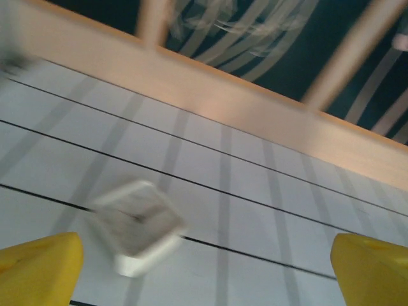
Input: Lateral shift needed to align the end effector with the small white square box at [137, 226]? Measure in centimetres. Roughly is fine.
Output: left: 8 cm
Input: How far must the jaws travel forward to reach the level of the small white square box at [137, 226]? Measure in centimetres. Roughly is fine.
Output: roughly 15 cm
